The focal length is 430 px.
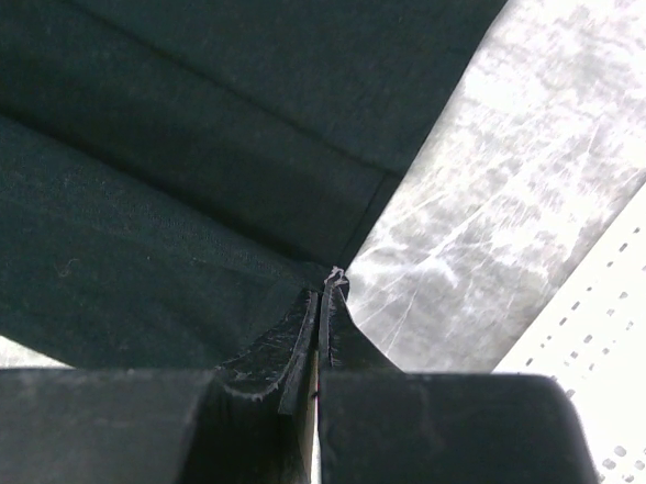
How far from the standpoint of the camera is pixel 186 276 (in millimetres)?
202

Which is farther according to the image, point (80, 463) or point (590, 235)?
point (590, 235)

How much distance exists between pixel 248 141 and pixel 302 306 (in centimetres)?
10.1

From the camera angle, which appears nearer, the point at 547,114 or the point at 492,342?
the point at 547,114

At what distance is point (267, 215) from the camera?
202 mm

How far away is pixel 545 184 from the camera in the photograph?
0.210 meters

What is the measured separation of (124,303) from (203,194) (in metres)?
0.063

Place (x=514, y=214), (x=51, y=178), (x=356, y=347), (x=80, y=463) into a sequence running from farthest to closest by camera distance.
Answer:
(x=514, y=214) > (x=51, y=178) > (x=356, y=347) > (x=80, y=463)

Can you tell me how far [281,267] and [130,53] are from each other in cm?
11.3

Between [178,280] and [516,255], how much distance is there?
0.166 metres

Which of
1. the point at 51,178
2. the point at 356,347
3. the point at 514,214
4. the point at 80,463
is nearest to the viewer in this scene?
the point at 80,463

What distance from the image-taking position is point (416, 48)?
19.0 centimetres

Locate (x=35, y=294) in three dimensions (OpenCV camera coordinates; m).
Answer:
(-0.131, 0.024, 0.200)

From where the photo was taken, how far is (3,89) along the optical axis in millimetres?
187

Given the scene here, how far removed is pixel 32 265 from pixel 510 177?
22.7cm

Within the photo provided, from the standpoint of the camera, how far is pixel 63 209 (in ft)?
0.629

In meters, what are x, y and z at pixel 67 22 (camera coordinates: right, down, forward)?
(-0.106, -0.092, 0.181)

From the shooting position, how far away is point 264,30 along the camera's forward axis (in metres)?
0.184

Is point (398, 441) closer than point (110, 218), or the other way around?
point (398, 441)

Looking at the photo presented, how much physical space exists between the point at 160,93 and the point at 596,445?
0.963 ft

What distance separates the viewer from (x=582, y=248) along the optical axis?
21.7 centimetres

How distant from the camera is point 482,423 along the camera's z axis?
0.031 metres

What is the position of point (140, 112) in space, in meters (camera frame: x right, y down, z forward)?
(-0.080, -0.057, 0.191)
